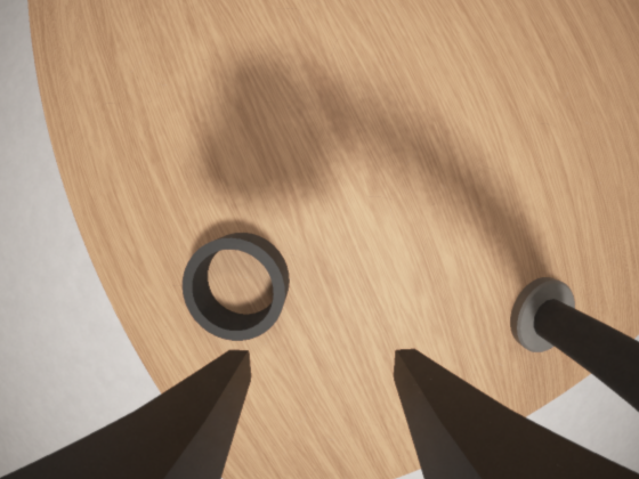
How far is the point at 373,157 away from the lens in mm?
330

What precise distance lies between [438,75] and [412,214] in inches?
5.96

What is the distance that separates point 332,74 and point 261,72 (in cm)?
7.2

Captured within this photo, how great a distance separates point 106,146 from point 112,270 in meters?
0.142

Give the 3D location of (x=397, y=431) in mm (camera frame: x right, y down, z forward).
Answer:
(96, 235, 369)

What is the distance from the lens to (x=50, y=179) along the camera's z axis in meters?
1.131

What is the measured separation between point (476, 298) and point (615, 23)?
0.468 meters

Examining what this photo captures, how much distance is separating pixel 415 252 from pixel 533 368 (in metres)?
0.233

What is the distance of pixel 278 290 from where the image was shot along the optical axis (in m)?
0.297

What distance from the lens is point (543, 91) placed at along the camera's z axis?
1.046 feet

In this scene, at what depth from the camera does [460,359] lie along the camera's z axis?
35.7cm

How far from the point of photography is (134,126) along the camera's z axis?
325 millimetres

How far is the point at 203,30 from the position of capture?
0.312 metres

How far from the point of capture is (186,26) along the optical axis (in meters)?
0.311

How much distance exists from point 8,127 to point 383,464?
190.1 cm

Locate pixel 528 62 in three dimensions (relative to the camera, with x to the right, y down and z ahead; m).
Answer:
(0.246, -0.207, 0.315)

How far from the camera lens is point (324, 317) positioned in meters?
0.350

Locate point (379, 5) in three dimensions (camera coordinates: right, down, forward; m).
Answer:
(0.065, -0.253, 0.309)
